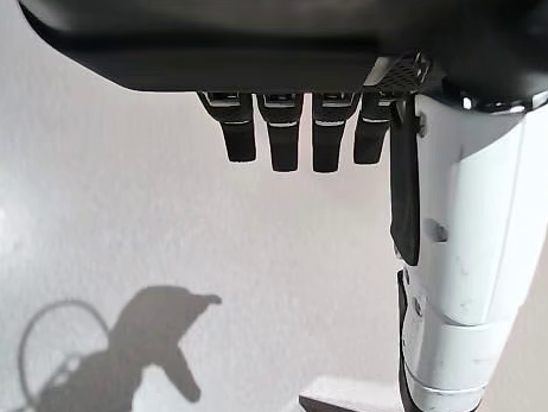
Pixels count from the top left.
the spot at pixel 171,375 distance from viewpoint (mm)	571
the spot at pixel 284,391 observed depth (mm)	615
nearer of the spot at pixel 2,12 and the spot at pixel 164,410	spot at pixel 164,410
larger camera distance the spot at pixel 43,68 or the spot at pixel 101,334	spot at pixel 43,68
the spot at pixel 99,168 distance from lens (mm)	670
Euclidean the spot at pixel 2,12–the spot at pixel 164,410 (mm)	740
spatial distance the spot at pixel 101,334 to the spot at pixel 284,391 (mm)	283
